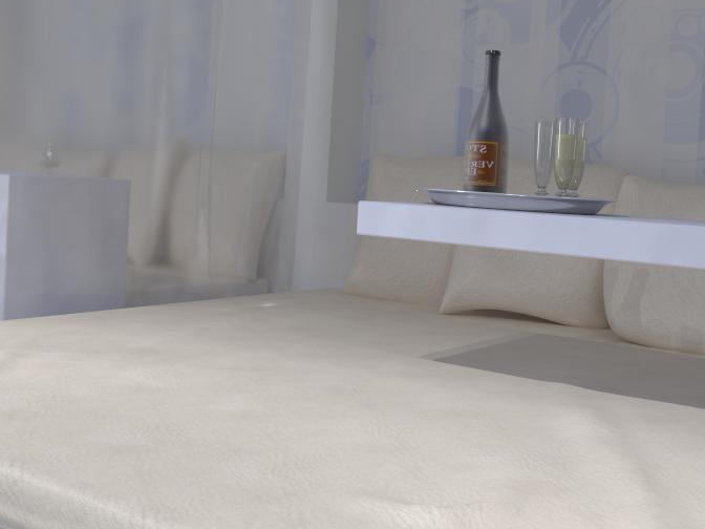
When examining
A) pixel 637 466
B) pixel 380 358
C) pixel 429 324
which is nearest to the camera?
pixel 637 466

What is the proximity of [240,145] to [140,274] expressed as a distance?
1.88 ft

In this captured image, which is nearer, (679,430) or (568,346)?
(679,430)

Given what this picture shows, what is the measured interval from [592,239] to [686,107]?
1.49 meters

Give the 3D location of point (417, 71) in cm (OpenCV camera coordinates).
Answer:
(24, -70, 337)

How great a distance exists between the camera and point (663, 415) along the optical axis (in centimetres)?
166

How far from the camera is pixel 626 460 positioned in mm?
1322

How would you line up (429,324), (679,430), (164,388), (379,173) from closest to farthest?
(679,430), (164,388), (429,324), (379,173)

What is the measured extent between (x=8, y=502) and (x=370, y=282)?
195 cm

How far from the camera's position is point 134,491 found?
3.76 ft

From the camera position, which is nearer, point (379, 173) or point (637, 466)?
point (637, 466)

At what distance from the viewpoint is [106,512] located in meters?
1.10

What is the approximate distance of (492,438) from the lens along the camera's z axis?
56.2 inches

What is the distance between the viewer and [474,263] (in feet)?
9.11

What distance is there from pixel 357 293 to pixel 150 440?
1.80 meters

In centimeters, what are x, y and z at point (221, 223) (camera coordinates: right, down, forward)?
(-43, -14, 309)

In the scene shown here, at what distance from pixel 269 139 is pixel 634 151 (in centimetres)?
122

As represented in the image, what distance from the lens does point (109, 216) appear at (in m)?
2.70

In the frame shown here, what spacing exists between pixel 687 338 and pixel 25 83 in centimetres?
183

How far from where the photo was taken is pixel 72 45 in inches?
98.7

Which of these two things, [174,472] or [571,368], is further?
[571,368]

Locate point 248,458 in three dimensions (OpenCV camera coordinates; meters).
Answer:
(-0.14, 0.27, 1.30)

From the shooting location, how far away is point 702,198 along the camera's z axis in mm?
2509
